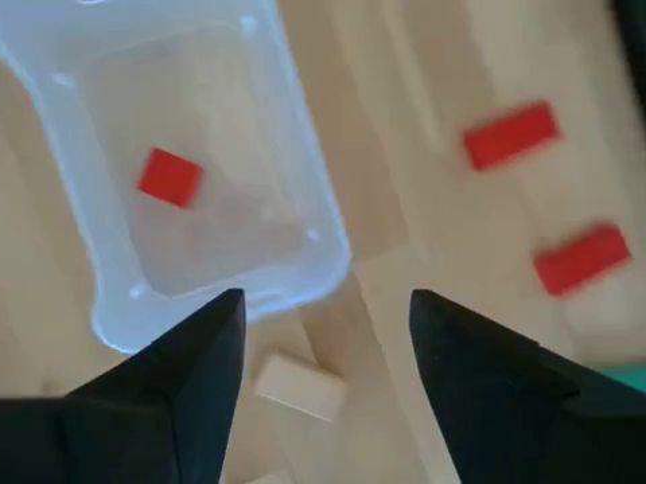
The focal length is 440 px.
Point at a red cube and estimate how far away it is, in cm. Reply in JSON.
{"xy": [170, 179], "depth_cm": 26.9}
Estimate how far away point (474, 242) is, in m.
0.320
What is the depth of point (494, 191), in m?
0.319
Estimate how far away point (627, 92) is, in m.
0.322
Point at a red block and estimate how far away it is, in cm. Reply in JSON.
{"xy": [514, 133], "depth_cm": 30.3}
